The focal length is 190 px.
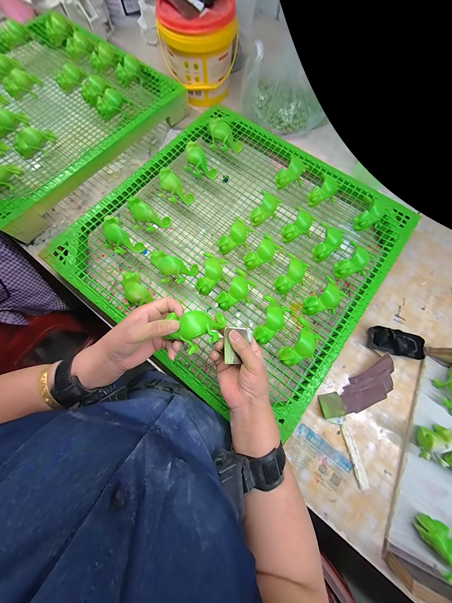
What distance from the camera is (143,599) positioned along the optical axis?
106 mm

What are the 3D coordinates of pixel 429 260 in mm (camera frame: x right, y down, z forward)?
(505, -101, 475)

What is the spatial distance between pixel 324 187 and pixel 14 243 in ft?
2.700

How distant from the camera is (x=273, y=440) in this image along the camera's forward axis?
252mm

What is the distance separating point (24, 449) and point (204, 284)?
0.293 meters

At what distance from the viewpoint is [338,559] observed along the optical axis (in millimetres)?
1061

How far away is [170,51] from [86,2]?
1.273 feet

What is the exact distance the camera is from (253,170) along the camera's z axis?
488 millimetres

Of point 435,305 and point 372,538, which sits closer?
point 372,538

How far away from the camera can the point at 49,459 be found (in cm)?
14.0

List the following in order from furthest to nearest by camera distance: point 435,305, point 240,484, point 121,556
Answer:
point 435,305
point 240,484
point 121,556

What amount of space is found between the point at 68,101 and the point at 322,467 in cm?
110.8

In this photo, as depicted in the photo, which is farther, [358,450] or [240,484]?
[358,450]

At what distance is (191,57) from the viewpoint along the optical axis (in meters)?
0.516

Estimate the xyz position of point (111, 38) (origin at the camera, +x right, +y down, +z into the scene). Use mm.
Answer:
(-415, -954, 692)

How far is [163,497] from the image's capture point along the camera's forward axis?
0.473 ft

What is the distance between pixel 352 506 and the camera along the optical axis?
35.5 centimetres

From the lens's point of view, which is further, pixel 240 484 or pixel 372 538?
pixel 372 538

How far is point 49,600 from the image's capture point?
90mm

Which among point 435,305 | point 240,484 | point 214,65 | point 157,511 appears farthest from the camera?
point 214,65

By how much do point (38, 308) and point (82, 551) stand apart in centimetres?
79.8

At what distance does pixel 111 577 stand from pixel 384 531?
1.651ft

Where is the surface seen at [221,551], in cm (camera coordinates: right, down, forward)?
(-0.3, 17.7, 13.5)
